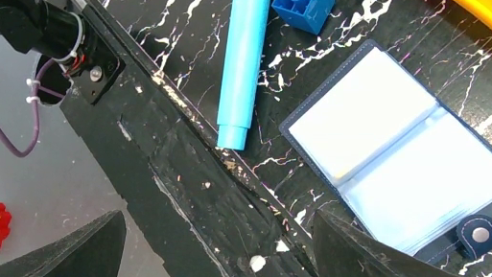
Is the card holder at <419, 179> to the left of the robot's fingers? Yes or no? no
Could the fingertips reach the blue brick at <304, 0> by traveling at most 0.5 m in a straight line? Yes or no? yes
Picture-wise, does getting the blue brick at <304, 0> to the card holder at <419, 179> require moving it down or up? down
